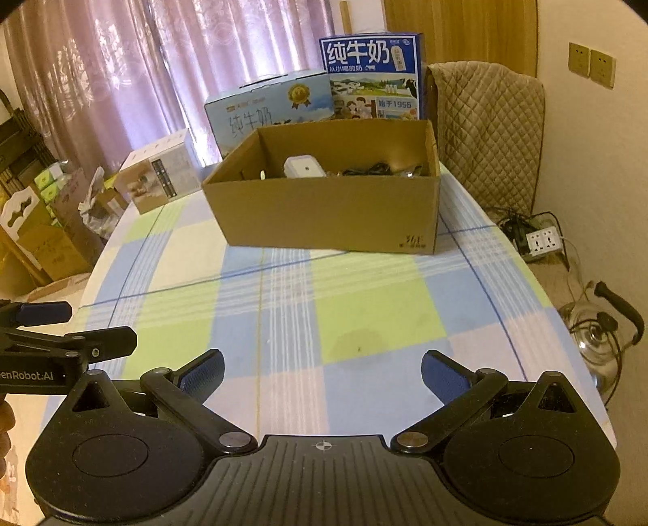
[request] Give me the range from the camera to point (467, 168). In centimetres, please. Just the number.
[reply] 77.0
[request] Identify the one closer to the camera: point (333, 55) or point (472, 417).
[reply] point (472, 417)
[request] Going by depth from the camera, is point (482, 270) the nearer one relative to point (543, 154)? (Y/N)
[reply] Y
[request] Give me the direct distance from point (472, 417) to point (333, 55). In centimetres, please. Just the number.
[reply] 72.6
